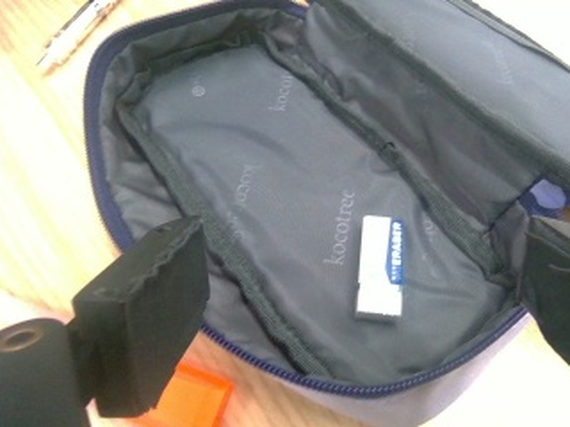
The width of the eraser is 0.02 m.
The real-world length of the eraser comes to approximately 0.04 m.
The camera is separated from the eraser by 0.16 m.
